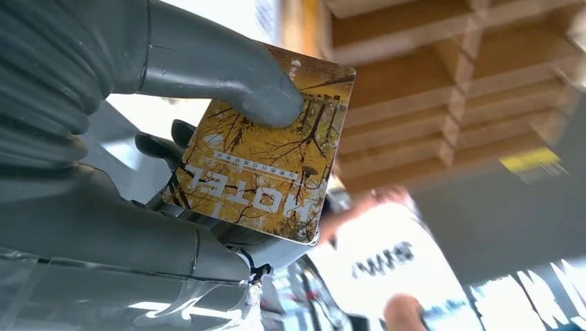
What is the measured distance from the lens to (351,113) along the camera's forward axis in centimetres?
23.7
